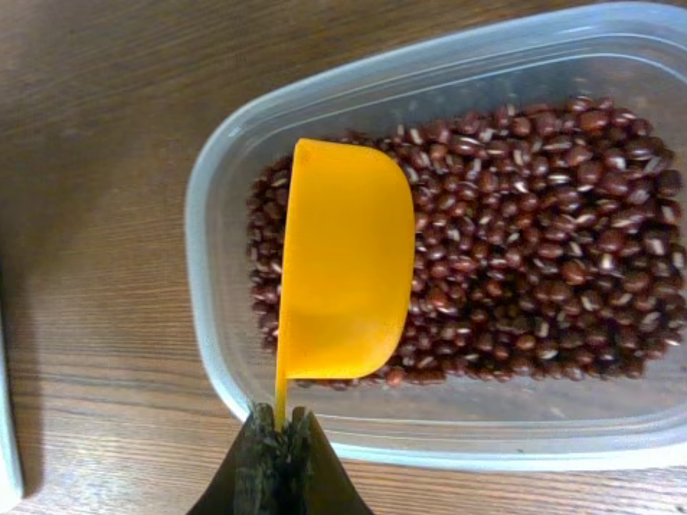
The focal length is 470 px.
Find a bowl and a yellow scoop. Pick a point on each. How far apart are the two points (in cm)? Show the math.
Bowl: at (648, 55), depth ≈ 12.0 cm
Yellow scoop: at (347, 243), depth ≈ 10.7 cm
Difference in the image plane ≈ 9.4 cm
Depth difference = 12.0 − 10.7 = 1.3 cm
Distance = √(difference in the image plane² + depth difference²) = √(9.4² + 1.3²) = 9.5 cm
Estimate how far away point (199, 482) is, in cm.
25.2
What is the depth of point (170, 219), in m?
0.26
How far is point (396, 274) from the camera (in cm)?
11.0
